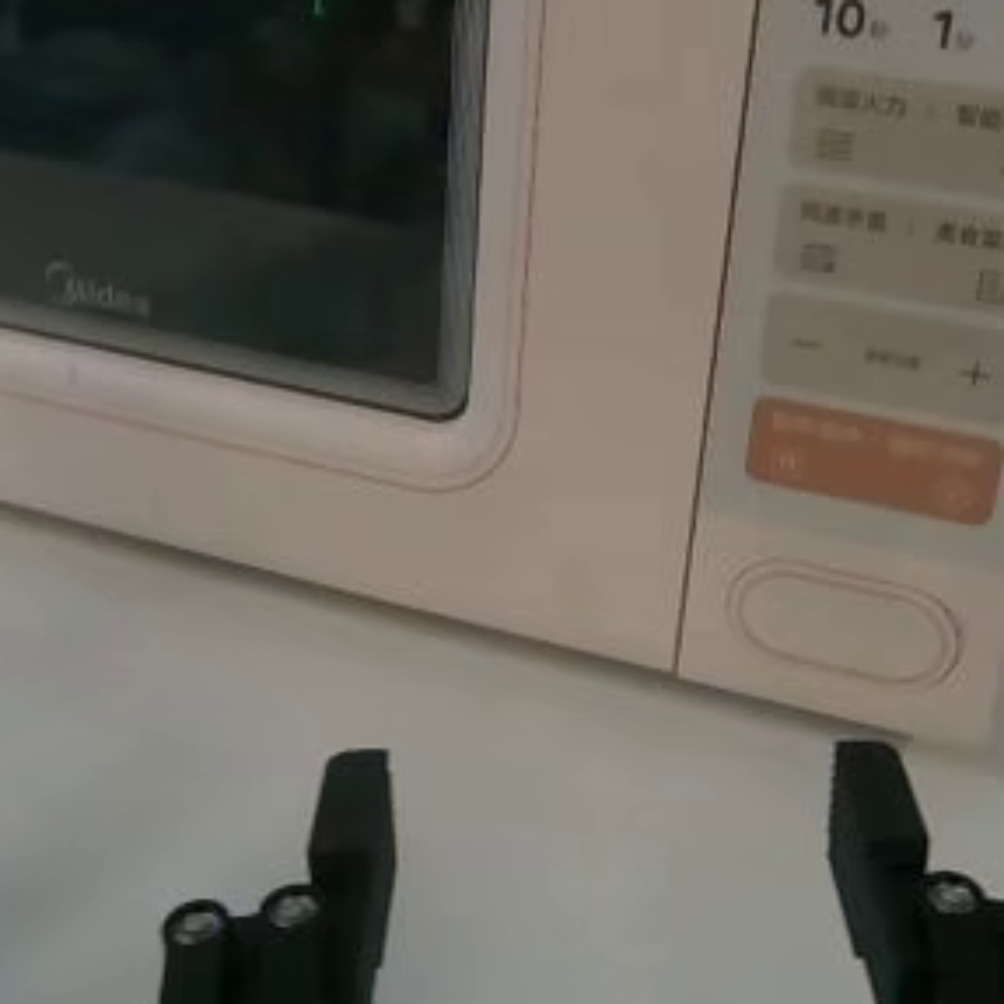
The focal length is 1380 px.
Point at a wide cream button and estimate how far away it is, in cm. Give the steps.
Pixel: (844, 620)
Opposite edges: (733, 599), (959, 648)
Span in pixels = √((959 − 733)² + (648 − 599)²) = 231 px
Real span ≈ 5.6 cm
Distance from the camera = focal length × real span ÷ span in pixels = 1380 × 5.6 ÷ 231 = 33.5 cm
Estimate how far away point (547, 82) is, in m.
0.32
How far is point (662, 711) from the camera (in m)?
0.37
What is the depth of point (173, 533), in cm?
40.4
